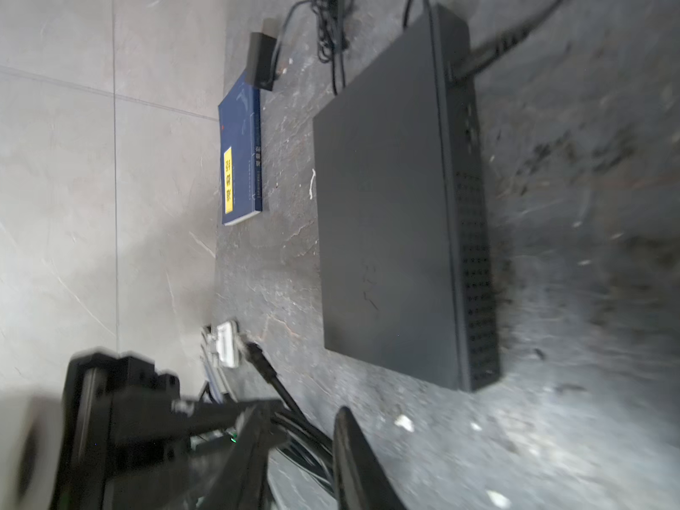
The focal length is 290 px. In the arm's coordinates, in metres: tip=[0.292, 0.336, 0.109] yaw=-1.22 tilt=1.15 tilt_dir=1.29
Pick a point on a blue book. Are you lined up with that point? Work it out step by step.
Blue book: at (240, 126)
Spot straight below the gripper: (430, 383)
Error right in the image ≈ -0.290 m
Error up in the image ≈ 0.252 m
Image right, in the arm's axes = (cos(yaw), sin(yaw)) = (cos(-1.22), sin(-1.22)) = (0.344, -0.939)
Image up, in the arm's axes = (-sin(yaw), cos(yaw)) = (0.939, 0.344)
Move = error right × image right + error up × image up = -0.290 × (0.344, -0.939) + 0.252 × (0.939, 0.344) = (0.137, 0.359) m
Goal = tip + move = (0.292, 0.336) + (0.137, 0.359) = (0.429, 0.695) m
Length of the move = √(0.137² + 0.359²) = 0.384 m
Lined up (within 0.02 m)? 0.384 ≥ 0.02, so no
